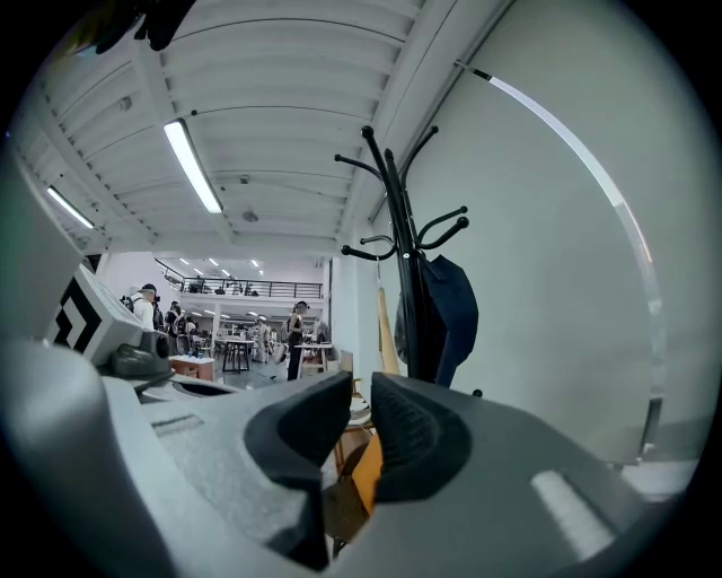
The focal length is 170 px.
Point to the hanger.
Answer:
[384, 327]

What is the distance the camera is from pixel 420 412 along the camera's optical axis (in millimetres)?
61

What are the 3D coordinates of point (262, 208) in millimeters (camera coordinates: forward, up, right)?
(2112, 1141, -1432)

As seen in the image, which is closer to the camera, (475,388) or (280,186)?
(475,388)

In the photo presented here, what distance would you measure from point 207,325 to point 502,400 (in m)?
5.330

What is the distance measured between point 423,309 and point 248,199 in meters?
2.606

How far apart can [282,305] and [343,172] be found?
295.0cm

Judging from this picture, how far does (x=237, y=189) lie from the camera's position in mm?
1695

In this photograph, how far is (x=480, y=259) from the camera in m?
0.632

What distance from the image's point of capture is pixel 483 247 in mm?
614

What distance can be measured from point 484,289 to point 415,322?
51.1 cm

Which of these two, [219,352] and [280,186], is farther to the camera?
[219,352]

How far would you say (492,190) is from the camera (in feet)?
1.786

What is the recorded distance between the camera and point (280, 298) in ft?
11.609

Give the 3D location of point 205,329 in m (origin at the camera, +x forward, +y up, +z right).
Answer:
(3.350, -1.039, -3.942)

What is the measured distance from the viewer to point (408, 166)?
40.4 centimetres

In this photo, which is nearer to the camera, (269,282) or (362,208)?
(362,208)

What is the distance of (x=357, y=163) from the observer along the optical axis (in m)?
0.432
